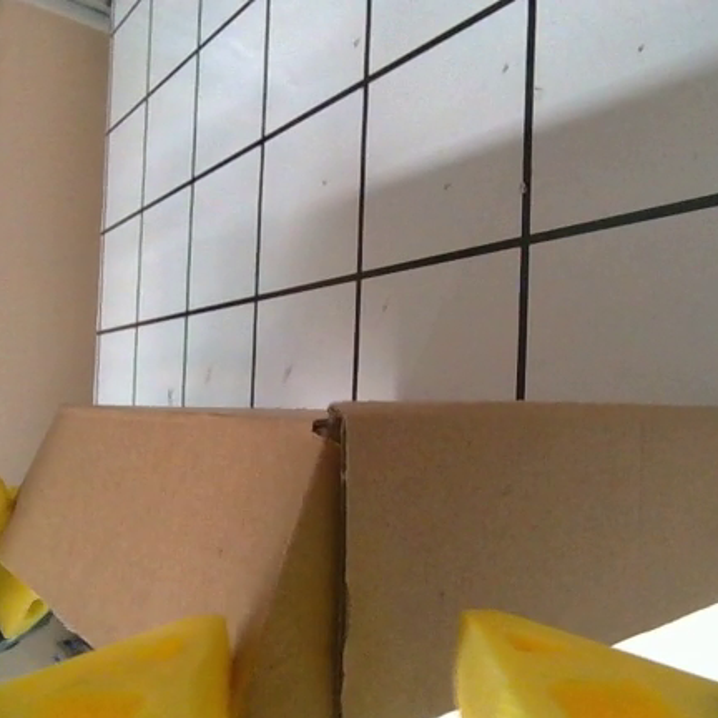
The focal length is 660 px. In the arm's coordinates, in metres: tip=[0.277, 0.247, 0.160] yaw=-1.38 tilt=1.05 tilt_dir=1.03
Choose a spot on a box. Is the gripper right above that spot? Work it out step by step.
Box: pixel (341, 531)
Going straight down, the gripper lands at: (343, 648)
Error right in the picture ≈ 0.000 m
Error up in the picture ≈ 0.016 m
Picture right, in the arm's axes = (cos(yaw), sin(yaw)) = (cos(-1.38), sin(-1.38)) = (0.190, -0.982)
Picture up, in the arm's axes = (-sin(yaw), cos(yaw)) = (0.982, 0.190)
Move = error right · picture right + error up · picture up = 0.000 · (0.190, -0.982) + 0.016 · (0.982, 0.190) = (0.016, 0.003) m
Target = tip + move = (0.277, 0.247) + (0.016, 0.003) = (0.293, 0.250) m
Distance to move = √(0.016² + 0.003²) = 0.016 m
Lined up (within 0.02 m)? 0.016 < 0.02, so yes
